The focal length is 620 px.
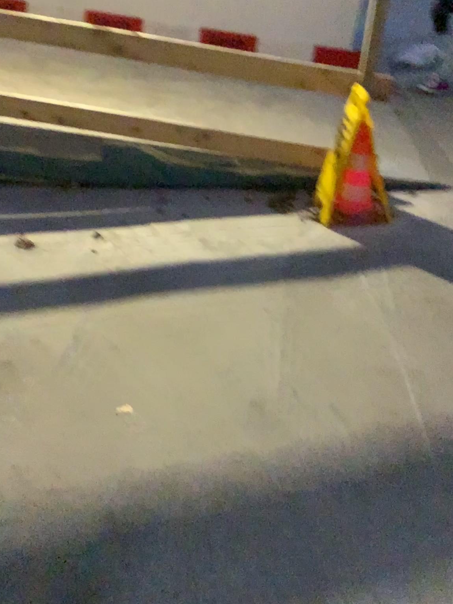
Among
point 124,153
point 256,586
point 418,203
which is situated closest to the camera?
point 256,586

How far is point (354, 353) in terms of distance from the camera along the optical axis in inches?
86.7

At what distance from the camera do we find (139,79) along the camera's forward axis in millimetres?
4192

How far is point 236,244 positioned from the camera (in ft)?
9.53

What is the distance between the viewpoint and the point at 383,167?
3.54m

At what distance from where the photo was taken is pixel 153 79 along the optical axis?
4.24m

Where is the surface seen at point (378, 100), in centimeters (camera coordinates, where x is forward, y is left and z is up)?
(421, -104, 139)

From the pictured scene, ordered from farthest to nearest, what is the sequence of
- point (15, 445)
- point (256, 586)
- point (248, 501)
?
1. point (15, 445)
2. point (248, 501)
3. point (256, 586)

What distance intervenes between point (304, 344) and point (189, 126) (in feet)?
5.23

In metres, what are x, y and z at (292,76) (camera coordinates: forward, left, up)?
(3.15, -0.34, 1.16)

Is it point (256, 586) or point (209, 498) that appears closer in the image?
point (256, 586)

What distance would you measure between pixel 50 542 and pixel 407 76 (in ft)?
13.4

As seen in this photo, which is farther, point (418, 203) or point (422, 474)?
point (418, 203)

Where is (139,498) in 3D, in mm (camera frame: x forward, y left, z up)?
(1723, 237, -531)

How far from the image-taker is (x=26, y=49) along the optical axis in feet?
13.8

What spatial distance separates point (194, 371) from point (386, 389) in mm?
640

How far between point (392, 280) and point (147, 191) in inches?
57.9

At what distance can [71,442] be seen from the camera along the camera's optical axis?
190 centimetres

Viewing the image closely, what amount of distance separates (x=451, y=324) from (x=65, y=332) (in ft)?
4.78

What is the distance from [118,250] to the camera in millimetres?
2853

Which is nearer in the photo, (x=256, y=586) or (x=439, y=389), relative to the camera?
(x=256, y=586)

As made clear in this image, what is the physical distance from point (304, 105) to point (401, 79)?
3.00ft

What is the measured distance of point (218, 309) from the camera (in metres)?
2.45
